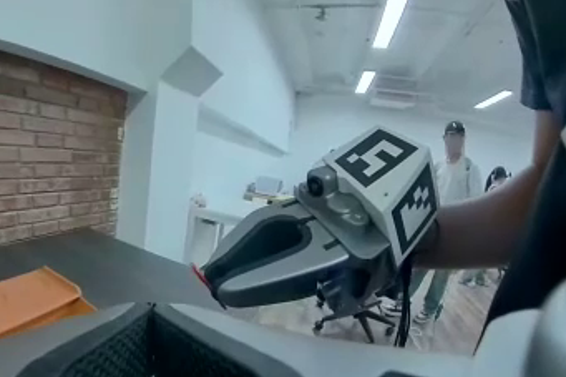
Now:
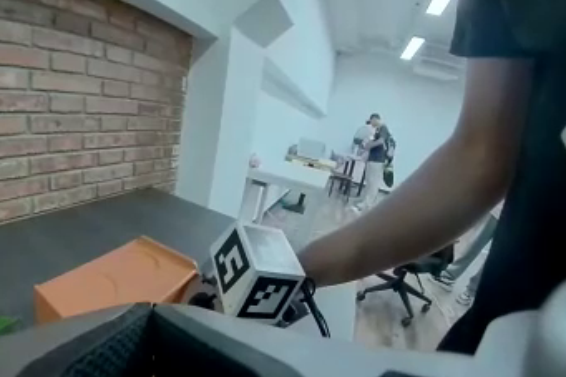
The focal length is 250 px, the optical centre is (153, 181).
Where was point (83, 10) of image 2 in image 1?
[19, 75]
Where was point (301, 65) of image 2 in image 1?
[251, 108]
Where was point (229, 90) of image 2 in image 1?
[159, 138]
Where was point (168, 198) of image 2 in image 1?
[100, 237]
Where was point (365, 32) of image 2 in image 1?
[320, 72]
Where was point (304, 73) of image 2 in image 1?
[255, 116]
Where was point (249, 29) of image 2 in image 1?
[179, 81]
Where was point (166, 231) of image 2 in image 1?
[84, 266]
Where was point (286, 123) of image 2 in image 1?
[242, 163]
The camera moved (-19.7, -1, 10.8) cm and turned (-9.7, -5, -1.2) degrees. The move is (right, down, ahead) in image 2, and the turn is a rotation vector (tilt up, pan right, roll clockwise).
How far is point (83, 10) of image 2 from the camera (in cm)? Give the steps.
Match in image 1: (19, 75)
Lens distortion: too large to triangulate
Depth ≈ 65.7 cm
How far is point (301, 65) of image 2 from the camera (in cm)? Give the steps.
Match in image 1: (251, 108)
Lens distortion: too large to triangulate
Depth ≈ 220.2 cm
